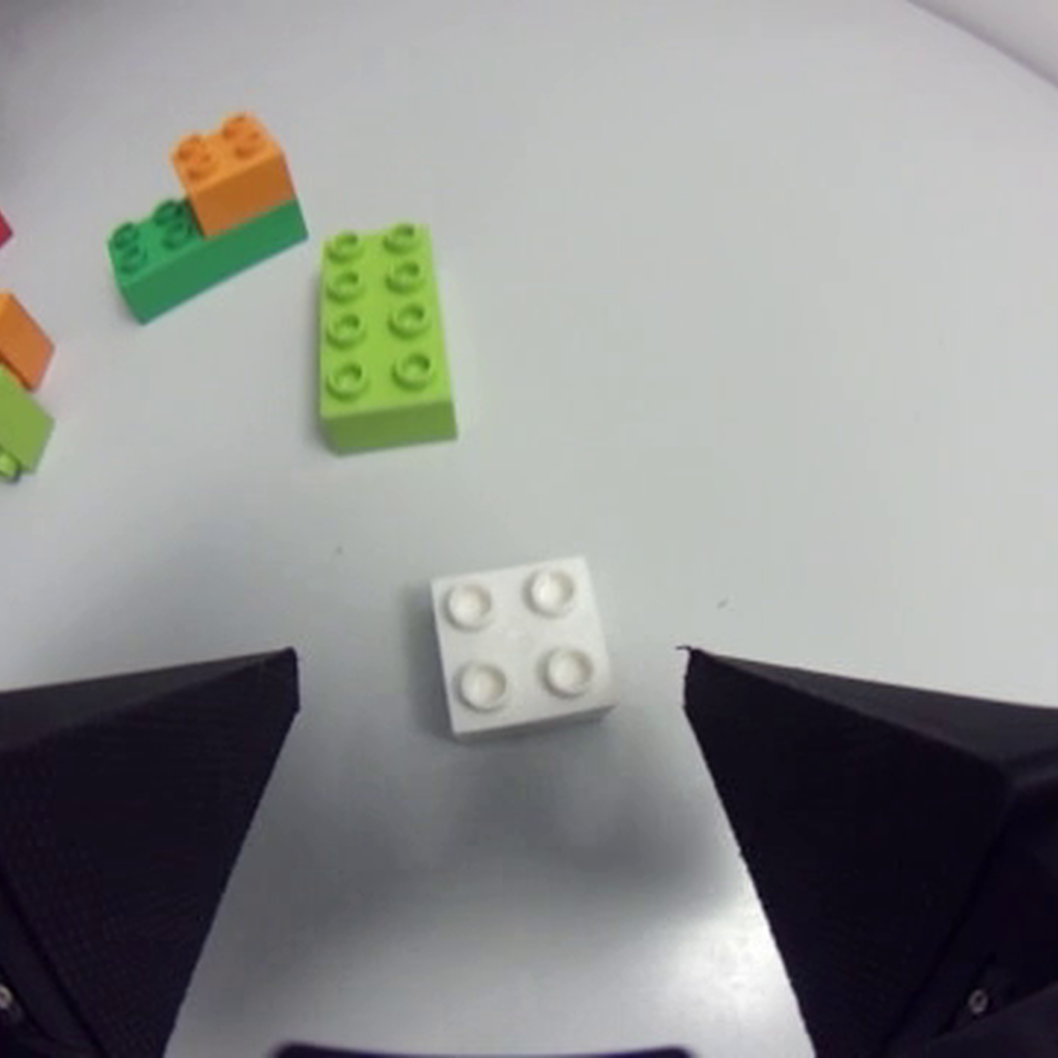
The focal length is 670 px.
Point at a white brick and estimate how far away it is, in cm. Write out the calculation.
Pixel: (521, 645)
Endpoints: (442, 659), (604, 632)
Size in the image = √((604 − 442)² + (659 − 632)²) = 164 px
Actual size ≈ 3.2 cm
Distance from the camera = focal length × actual size ÷ size in the image = 670 × 3.2 ÷ 164 = 13.1 cm
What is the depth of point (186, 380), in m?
0.180
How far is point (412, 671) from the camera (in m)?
0.142
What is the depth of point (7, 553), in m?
0.155
